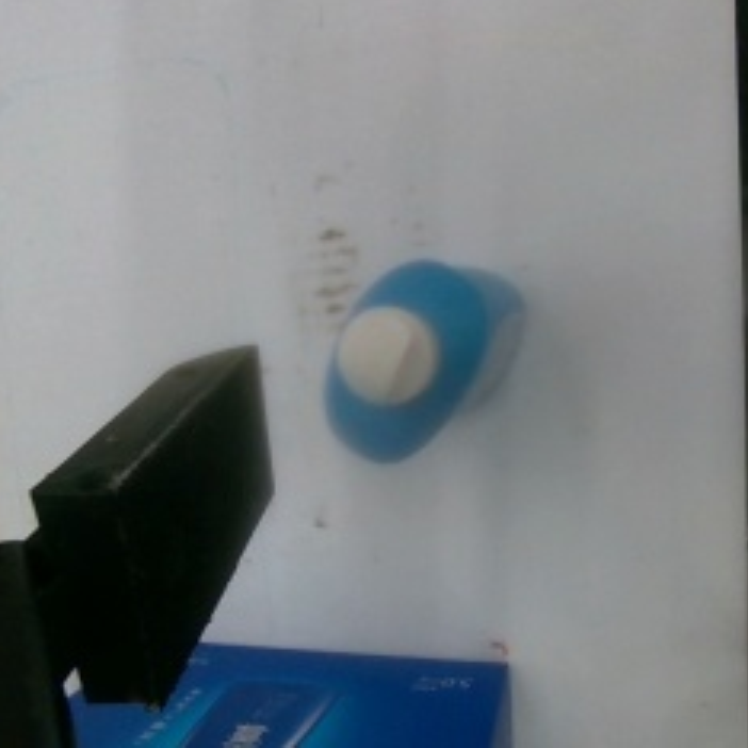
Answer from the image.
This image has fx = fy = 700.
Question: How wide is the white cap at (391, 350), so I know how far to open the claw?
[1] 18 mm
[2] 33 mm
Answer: 2

